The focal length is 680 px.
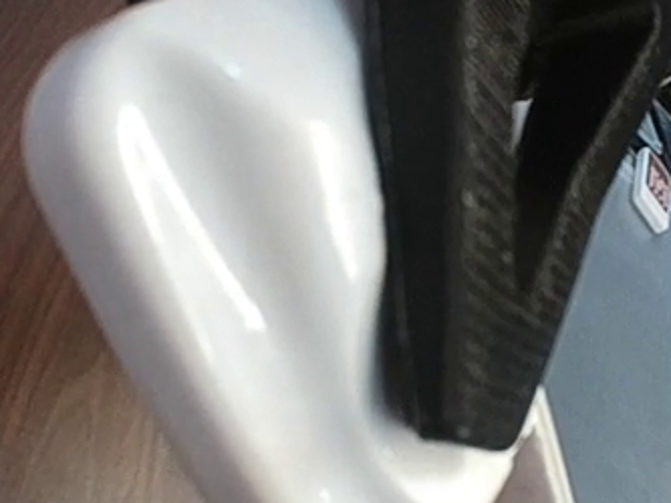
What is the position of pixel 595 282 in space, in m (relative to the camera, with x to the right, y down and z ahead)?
(0.208, 0.025, 0.516)

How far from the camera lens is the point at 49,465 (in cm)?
20.6

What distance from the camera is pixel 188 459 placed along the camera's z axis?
0.055 metres

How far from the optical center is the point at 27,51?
0.901 feet

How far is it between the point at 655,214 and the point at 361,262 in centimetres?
69.6

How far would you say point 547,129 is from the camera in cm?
7.6

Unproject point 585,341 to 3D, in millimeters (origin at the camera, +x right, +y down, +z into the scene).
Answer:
(179, 65, 463)

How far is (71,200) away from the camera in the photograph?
0.048 meters

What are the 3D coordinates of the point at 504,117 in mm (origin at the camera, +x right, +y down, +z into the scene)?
(15, -12, 57)

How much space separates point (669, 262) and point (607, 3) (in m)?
0.669

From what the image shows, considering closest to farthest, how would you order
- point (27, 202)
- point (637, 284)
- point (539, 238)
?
point (539, 238), point (27, 202), point (637, 284)

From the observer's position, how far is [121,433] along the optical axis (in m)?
0.228

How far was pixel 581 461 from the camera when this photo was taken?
392 millimetres

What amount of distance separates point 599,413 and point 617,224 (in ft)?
0.785

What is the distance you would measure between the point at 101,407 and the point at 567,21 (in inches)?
8.00

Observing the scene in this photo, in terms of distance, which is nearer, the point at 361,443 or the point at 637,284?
the point at 361,443

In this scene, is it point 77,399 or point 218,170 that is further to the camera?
point 77,399

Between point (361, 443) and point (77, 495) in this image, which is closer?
point (361, 443)

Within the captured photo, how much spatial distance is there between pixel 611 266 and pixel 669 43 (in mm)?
512

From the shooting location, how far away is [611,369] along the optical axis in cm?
47.1

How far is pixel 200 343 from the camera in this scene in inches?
1.97

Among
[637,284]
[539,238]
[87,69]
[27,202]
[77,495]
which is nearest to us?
[87,69]
